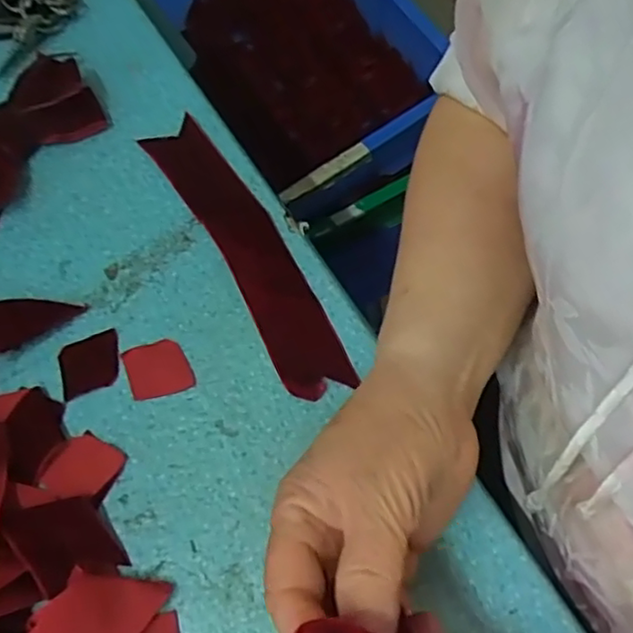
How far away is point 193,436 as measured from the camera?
0.34 metres

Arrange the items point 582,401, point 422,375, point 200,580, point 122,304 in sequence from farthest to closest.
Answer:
point 122,304
point 200,580
point 422,375
point 582,401

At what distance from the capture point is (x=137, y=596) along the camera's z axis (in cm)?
30.0

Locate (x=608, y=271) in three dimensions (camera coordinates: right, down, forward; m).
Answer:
(0.091, -0.014, 0.202)

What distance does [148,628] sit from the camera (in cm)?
29.6

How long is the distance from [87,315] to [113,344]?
0.091ft

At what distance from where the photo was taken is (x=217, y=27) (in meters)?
0.78

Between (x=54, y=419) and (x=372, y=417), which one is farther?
(x=54, y=419)

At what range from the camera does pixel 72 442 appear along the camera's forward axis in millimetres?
343

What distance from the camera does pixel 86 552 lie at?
1.023ft

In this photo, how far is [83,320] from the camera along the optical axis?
381 mm

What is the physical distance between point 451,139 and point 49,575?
29.1cm

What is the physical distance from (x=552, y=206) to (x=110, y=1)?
41.9 centimetres

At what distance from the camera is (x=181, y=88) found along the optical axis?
45.3 cm

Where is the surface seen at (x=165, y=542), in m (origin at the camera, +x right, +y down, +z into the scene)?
(-0.075, 0.112, 0.320)

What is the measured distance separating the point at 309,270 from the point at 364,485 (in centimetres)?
16.6

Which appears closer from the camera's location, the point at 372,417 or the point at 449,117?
the point at 372,417

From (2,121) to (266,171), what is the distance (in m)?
0.32

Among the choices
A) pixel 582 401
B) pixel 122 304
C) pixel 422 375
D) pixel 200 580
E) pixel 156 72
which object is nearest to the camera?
pixel 582 401

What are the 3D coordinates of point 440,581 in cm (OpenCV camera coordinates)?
(5.8, 12.3, 30.0)

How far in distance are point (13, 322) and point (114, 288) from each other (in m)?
0.06

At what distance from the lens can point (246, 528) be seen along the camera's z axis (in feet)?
1.04

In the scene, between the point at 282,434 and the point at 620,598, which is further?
the point at 282,434
